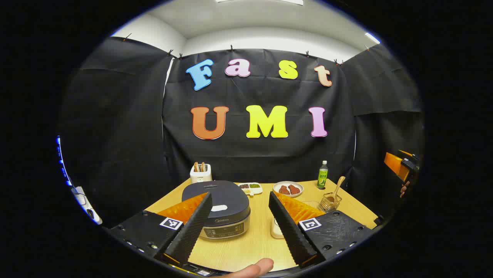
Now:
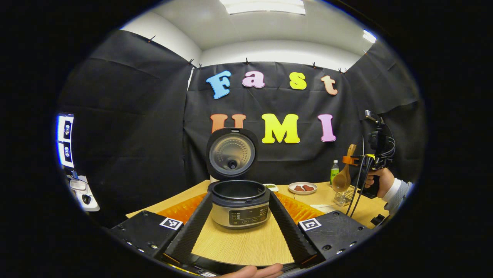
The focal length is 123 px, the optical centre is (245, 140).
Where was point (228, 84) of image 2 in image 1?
[210, 73]
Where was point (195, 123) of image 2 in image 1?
[174, 118]
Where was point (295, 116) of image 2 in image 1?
[284, 108]
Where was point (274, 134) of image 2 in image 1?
[259, 128]
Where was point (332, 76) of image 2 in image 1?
[326, 66]
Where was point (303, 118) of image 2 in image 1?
[292, 110]
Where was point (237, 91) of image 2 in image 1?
[219, 81]
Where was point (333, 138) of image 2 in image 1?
[324, 133]
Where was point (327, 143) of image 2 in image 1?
[317, 139]
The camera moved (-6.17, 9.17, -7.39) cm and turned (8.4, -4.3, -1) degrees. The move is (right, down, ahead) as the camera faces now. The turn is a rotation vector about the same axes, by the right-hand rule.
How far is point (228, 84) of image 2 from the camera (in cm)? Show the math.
Match in image 1: (210, 73)
Lens distortion: too large to triangulate
Depth ≈ 105.8 cm
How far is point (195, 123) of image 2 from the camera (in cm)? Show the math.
Match in image 1: (174, 118)
Lens distortion: too large to triangulate
Depth ≈ 100.2 cm
